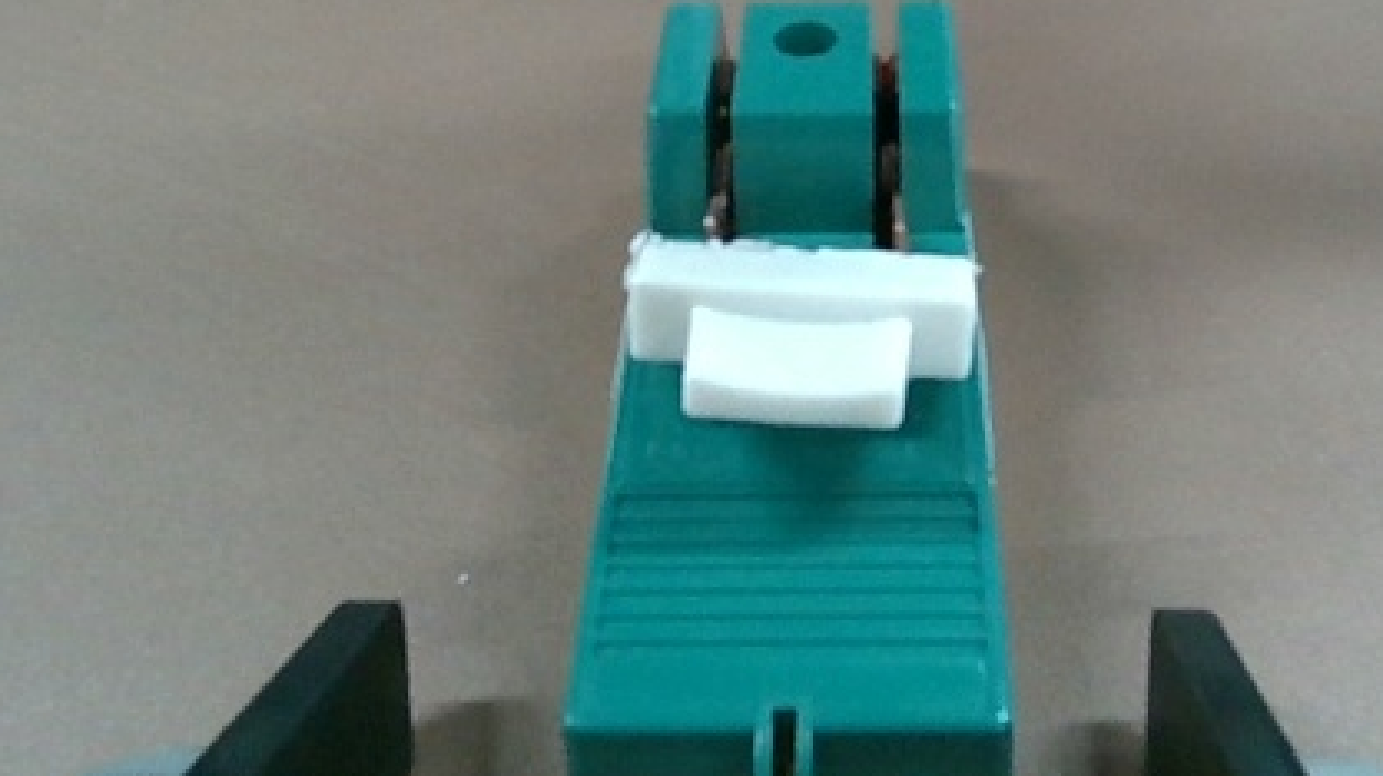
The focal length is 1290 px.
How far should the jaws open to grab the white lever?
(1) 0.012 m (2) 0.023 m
(1) 0.012 m
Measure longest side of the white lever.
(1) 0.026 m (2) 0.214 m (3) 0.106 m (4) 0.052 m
(1) 0.026 m
